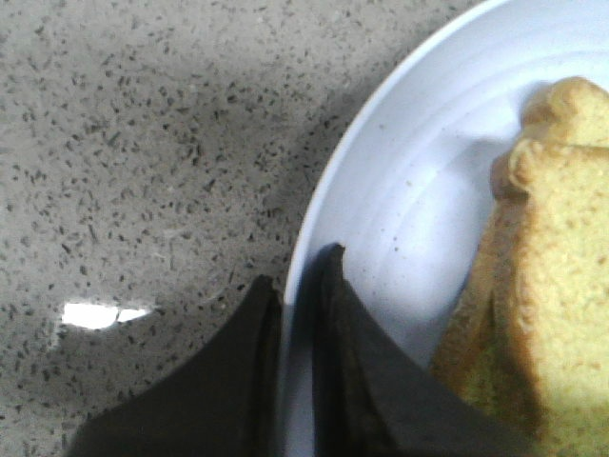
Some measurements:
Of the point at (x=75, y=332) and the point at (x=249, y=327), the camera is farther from the point at (x=75, y=332).
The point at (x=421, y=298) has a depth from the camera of 5.9 inches.
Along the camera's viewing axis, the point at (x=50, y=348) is 5.1 inches out.
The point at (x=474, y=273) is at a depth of 5.8 inches.
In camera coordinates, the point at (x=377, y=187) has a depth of 5.6 inches.
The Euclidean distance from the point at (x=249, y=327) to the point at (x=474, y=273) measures 3.3 inches.
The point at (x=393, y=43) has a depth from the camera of 5.8 inches.
